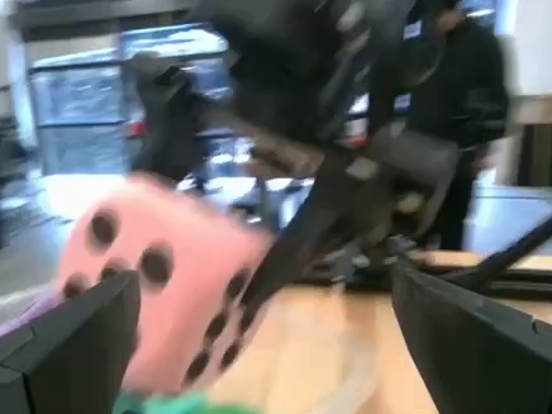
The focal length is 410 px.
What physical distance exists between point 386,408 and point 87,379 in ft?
1.328

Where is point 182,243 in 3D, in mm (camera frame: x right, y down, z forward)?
(-39, 15, 169)

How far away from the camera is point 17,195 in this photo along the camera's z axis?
4362mm

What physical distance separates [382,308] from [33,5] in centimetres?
509.2

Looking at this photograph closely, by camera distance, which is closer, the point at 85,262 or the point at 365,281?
the point at 85,262

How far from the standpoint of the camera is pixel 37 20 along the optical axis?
13.866ft

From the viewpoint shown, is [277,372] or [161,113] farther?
[277,372]

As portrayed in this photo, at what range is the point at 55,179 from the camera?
461.0cm

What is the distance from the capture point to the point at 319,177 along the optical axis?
184 mm

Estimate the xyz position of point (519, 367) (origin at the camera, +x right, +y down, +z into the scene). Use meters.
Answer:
(0.040, 0.026, 0.070)

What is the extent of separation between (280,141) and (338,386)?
33.3 cm

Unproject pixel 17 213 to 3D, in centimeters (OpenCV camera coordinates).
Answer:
(-279.1, 6.6, 414.9)

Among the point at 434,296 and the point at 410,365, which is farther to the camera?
the point at 410,365

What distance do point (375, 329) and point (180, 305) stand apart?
0.442 meters

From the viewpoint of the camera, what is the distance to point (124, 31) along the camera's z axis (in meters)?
4.225

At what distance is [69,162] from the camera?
4588mm

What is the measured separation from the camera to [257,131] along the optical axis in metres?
0.205

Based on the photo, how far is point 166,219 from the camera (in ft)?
0.562

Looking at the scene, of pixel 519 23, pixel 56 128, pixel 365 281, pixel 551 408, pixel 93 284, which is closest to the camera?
pixel 551 408

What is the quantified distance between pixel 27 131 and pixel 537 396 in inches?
211.20

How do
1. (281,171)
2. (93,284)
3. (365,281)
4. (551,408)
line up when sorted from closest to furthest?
(551,408), (93,284), (281,171), (365,281)

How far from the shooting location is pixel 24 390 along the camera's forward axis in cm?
5.3

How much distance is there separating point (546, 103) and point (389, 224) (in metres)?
4.793
